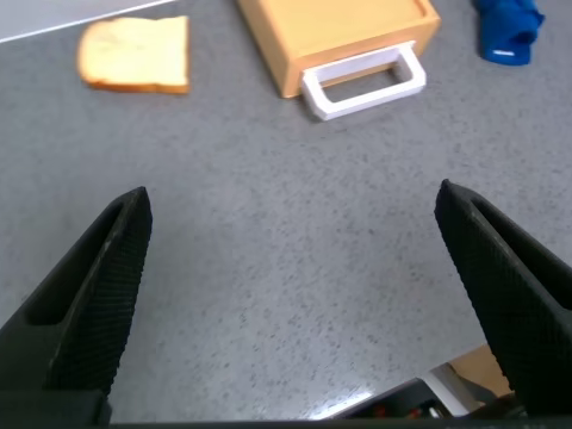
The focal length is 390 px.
Estimate depth: the point at column 168, row 361. Answer in cm. Number only. Answer: 37.6
Estimate depth: the point at column 422, row 315. Answer in cm. Number only. Answer: 42.5
Estimate depth: the drawer near column 336, row 33. Answer in cm. Number only. Answer: 44.0
Estimate depth: the point at column 476, row 356. Answer in cm. Number only. Answer: 44.0
